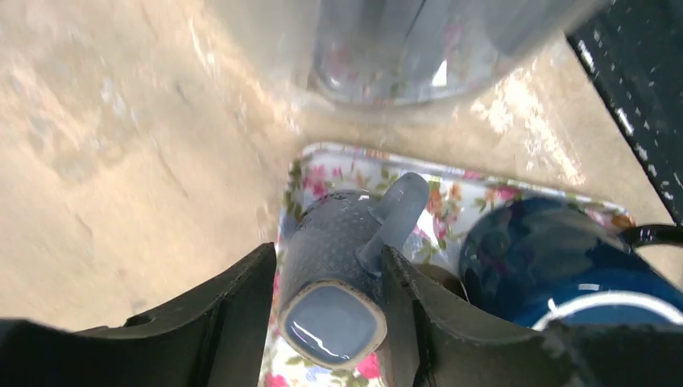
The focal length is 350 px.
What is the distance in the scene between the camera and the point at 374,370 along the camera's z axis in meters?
0.261

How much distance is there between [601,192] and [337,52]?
183mm

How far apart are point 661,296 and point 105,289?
0.329 metres

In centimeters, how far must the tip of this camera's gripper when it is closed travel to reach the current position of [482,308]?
8.7

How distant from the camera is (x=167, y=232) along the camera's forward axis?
0.239 meters

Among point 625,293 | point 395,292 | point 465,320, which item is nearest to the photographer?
point 465,320

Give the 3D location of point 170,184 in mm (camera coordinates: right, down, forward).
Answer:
(-117, -8, 227)

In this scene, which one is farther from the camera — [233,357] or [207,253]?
[207,253]

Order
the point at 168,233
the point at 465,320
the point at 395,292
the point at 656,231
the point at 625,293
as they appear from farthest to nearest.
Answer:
the point at 168,233 > the point at 656,231 > the point at 625,293 > the point at 395,292 > the point at 465,320

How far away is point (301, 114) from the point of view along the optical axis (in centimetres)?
20.9

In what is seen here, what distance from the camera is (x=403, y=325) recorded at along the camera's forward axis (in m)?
0.089

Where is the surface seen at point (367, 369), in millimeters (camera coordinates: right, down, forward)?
(16, 131, 261)

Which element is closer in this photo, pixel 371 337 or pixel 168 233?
pixel 371 337

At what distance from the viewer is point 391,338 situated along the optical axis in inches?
4.28

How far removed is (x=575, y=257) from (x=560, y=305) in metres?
0.024

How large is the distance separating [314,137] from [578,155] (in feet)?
0.528

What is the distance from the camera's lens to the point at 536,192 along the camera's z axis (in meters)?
0.205

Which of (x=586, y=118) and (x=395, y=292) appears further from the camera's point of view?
(x=586, y=118)

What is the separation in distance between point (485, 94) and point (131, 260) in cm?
26.2

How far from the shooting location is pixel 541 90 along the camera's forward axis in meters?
0.198

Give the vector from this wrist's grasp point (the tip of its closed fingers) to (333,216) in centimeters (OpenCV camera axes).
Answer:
(0.1, -1.4, 3.1)

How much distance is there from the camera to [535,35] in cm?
18.9

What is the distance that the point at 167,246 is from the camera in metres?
0.242

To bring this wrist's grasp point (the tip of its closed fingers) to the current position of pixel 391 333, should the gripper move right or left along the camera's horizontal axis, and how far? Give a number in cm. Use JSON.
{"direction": "right", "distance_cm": 2.2}

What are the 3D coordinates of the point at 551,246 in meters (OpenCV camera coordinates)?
(0.096, 0.023, 0.161)

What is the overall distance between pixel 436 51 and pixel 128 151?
20.0cm

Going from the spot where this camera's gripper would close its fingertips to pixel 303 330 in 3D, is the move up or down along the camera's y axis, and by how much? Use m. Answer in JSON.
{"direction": "down", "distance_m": 0.029}
